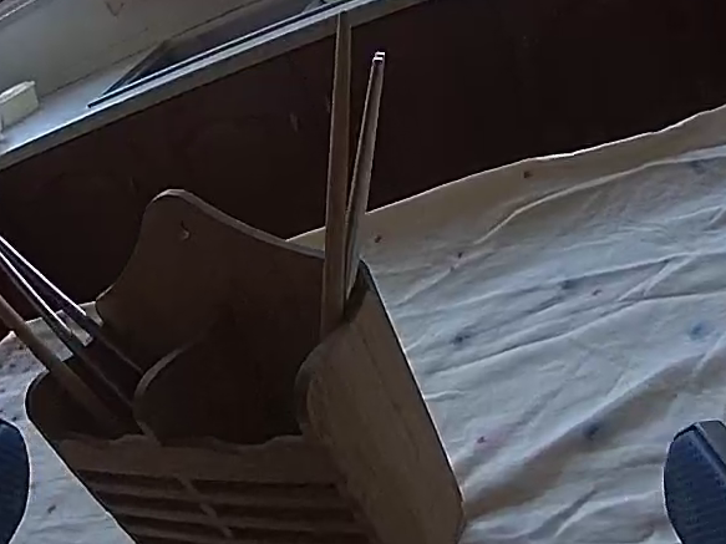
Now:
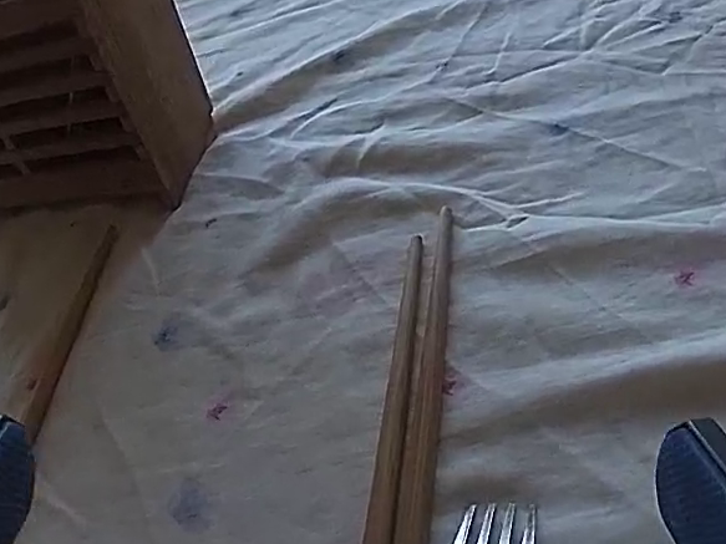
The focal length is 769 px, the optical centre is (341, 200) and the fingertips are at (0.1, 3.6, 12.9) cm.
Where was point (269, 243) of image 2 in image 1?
out of view
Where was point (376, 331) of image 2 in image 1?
out of view
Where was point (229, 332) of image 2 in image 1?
out of view
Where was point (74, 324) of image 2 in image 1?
out of view
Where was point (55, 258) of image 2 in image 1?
out of view
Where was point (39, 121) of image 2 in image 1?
out of view
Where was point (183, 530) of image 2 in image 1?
out of view
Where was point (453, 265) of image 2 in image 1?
out of view
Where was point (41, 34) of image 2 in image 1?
[291, 486]
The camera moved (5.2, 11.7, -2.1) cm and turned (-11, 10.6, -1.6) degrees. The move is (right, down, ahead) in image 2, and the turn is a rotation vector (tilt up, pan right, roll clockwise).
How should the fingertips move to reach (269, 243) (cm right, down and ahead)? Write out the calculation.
Same point in image 1: out of view, so can't triangulate
Depth by eye: about 29.6 cm
Right of the camera = (x - centre x) * depth / focal length = (269 - 341) * 29.6 / 769 = -2.8 cm
Down from the camera = (y - centre y) * depth / focal length = (243 - 200) * 29.6 / 769 = 1.7 cm
From the fingertips = (right, down, depth) - fingertips = (-2.8, 1.7, 29.6) - (0.1, 3.6, 12.9) = (-2.9, -1.9, 16.7) cm
Would the fingertips close on that exact spot? no
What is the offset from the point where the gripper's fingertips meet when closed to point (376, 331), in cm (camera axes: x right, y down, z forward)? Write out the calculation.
Same point in image 1: out of view, so can't triangulate
Depth by eye: about 24.8 cm
Right of the camera = (x - centre x) * depth / focal length = (376 - 341) * 24.8 / 769 = 1.1 cm
Down from the camera = (y - centre y) * depth / focal length = (331 - 200) * 24.8 / 769 = 4.2 cm
From the fingertips = (right, down, depth) - fingertips = (1.1, 4.2, 24.8) - (0.1, 3.6, 12.9) = (1.0, 0.6, 11.9) cm
Would the fingertips close on that exact spot? no
